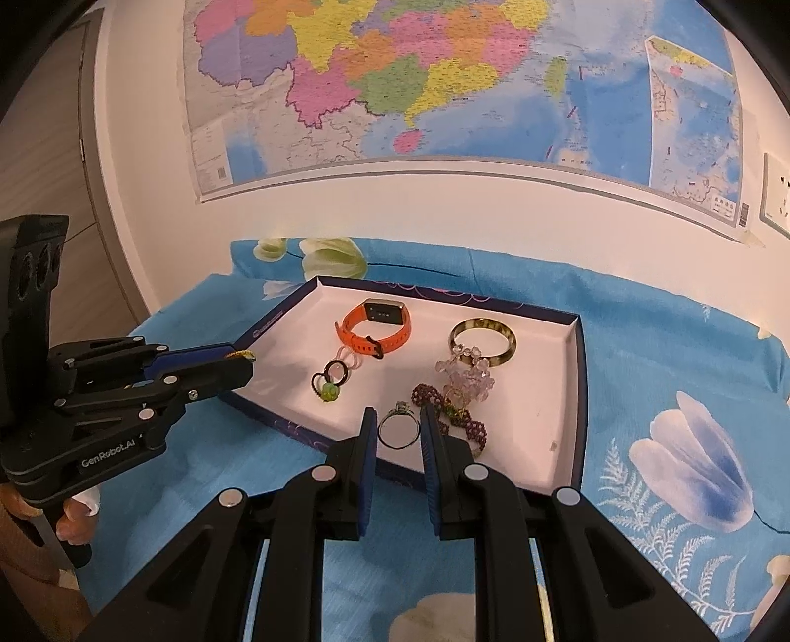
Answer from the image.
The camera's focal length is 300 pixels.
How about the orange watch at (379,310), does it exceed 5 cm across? Yes.
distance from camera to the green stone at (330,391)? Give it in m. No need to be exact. About 0.23 m.
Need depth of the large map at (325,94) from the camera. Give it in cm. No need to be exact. About 29 cm.
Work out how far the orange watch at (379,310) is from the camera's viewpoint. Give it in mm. About 302 mm.
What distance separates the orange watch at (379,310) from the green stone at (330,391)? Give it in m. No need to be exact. About 0.10 m.
